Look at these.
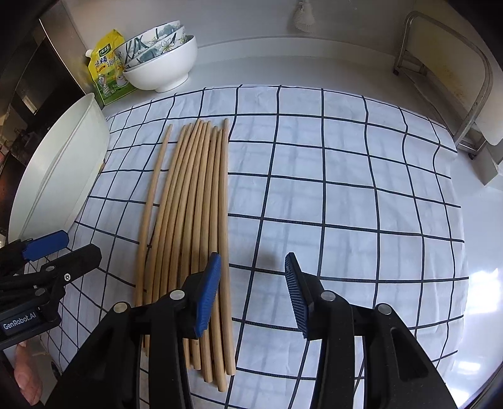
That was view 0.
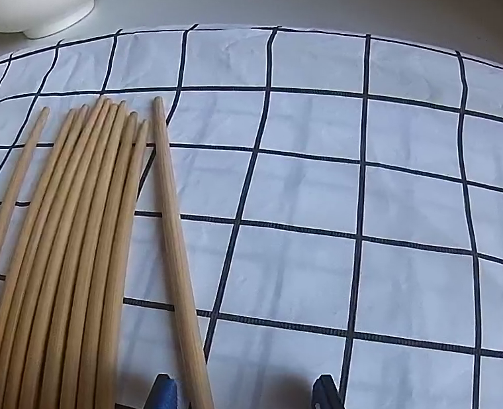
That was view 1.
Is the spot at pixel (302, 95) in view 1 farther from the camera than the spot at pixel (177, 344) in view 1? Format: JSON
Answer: {"result": true}
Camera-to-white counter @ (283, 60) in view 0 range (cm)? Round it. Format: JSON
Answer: {"result_cm": 26}
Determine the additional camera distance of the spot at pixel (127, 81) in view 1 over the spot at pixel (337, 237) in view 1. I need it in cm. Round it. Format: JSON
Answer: {"result_cm": 6}
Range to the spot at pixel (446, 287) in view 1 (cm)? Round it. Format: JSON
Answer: {"result_cm": 14}
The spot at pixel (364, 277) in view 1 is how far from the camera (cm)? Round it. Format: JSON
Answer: {"result_cm": 14}
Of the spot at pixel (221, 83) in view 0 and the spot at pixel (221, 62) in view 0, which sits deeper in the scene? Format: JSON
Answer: {"result": "spot at pixel (221, 62) in view 0"}
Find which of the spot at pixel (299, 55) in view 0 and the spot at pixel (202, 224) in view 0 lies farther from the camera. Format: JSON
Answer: {"result": "spot at pixel (299, 55) in view 0"}
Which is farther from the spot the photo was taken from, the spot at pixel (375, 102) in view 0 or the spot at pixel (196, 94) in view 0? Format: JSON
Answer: {"result": "spot at pixel (196, 94) in view 0"}
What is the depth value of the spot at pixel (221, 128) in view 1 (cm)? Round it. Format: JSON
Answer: {"result_cm": 19}
